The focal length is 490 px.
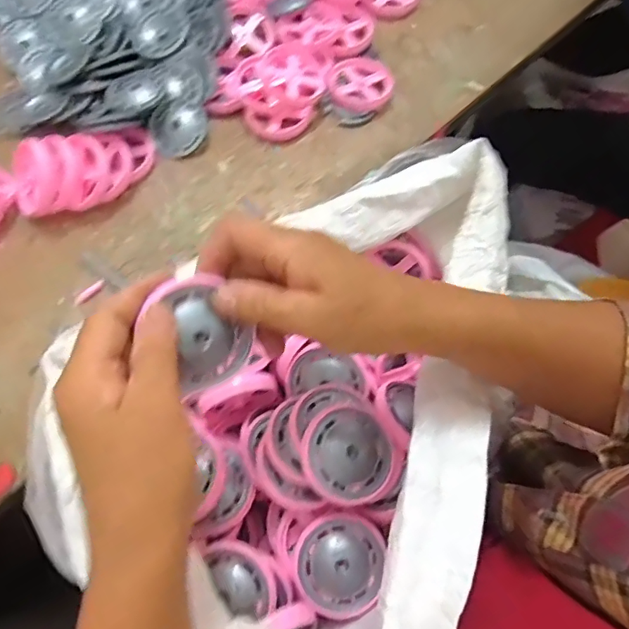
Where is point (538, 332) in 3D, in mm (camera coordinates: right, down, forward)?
(119, 10, 263)

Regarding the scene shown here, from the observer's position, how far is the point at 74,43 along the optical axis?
1.686 ft

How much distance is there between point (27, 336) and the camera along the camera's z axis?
0.422m

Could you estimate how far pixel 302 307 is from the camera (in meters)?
0.250

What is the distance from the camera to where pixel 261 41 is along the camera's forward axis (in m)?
0.531

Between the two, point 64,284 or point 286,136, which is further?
point 286,136

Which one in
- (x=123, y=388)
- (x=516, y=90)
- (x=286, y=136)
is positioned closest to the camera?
(x=123, y=388)

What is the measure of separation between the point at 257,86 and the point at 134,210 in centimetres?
17.5

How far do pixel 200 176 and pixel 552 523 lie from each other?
0.401 m

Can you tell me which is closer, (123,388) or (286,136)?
(123,388)

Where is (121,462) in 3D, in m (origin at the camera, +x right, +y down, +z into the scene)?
(-0.082, 0.063, 0.209)

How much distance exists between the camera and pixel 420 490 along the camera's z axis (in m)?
0.267

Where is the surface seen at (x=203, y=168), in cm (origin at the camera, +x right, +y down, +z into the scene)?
(-10.7, -14.1, 47.8)

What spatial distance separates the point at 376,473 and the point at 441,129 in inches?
13.57

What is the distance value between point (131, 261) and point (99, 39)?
264 mm

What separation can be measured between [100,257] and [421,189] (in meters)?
0.285

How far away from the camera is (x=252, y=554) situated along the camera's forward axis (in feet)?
1.094

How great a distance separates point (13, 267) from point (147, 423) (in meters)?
0.309

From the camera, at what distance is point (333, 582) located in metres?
0.331

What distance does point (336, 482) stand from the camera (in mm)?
320

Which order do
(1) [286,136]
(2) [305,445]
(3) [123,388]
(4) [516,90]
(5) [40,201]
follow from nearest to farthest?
1. (3) [123,388]
2. (2) [305,445]
3. (5) [40,201]
4. (1) [286,136]
5. (4) [516,90]

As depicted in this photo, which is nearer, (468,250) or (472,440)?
(472,440)

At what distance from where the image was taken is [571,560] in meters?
0.234
